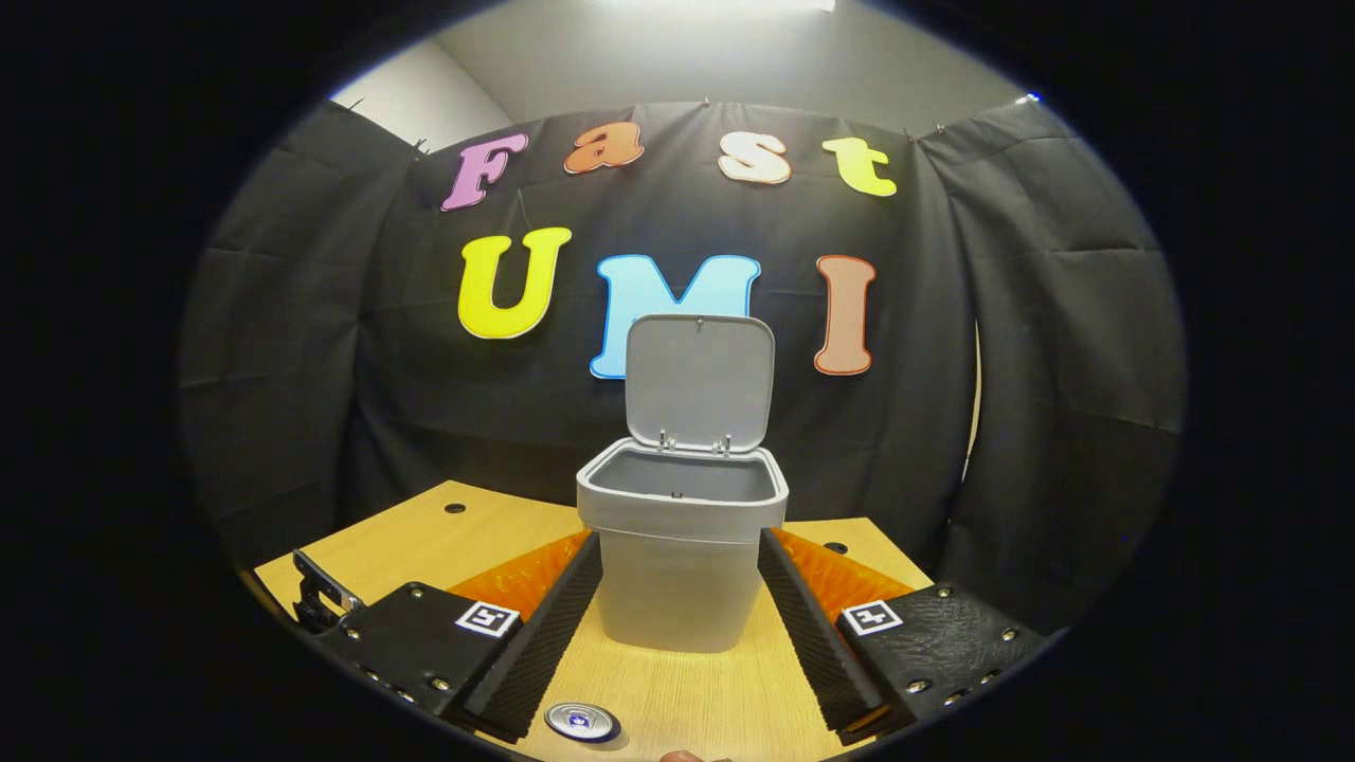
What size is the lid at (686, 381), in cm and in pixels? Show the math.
Physical size ≈ 19.4 cm
Endpoints: (626, 380), (772, 384)
Apparent size = sqrt((772 - 626)^2 + (384 - 380)^2) = 146 px
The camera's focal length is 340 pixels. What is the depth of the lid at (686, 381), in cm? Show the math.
Distance = focal length * physical size / apparent size = 340 * 19.4 / 146 = 45.2 cm
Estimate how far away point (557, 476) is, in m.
0.745
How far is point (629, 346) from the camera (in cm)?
43.6
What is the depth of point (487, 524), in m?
0.604
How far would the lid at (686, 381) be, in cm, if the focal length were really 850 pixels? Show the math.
Distance = focal length * physical size / apparent size = 850 * 19.4 / 146 = 112.9 cm
